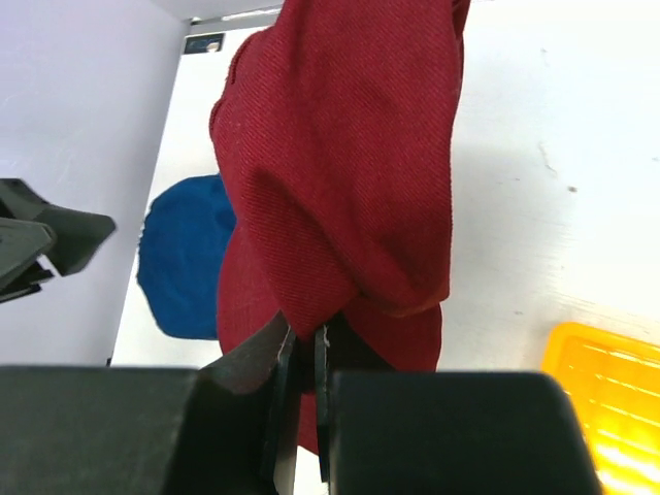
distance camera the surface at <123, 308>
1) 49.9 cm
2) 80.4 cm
2

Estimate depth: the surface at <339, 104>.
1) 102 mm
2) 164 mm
1

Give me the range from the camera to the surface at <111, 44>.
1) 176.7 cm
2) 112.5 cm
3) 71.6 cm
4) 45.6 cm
3

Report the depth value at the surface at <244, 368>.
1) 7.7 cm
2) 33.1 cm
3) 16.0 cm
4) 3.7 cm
1

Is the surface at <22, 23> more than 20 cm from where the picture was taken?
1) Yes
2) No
1

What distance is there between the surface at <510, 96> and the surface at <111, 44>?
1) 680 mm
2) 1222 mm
1

